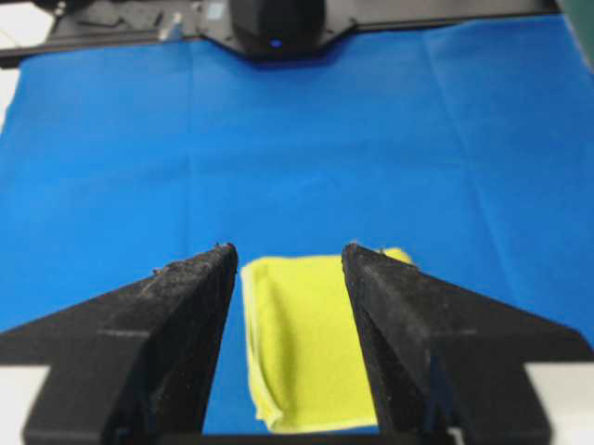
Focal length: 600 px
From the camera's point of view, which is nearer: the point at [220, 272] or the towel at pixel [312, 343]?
point at [220, 272]

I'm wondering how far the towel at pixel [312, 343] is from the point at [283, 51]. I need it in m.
0.400

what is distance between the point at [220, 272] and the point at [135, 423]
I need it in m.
0.052

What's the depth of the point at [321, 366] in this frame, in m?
0.452

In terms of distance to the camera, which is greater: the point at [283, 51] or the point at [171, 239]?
point at [283, 51]

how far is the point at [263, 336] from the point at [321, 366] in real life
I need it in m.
0.049

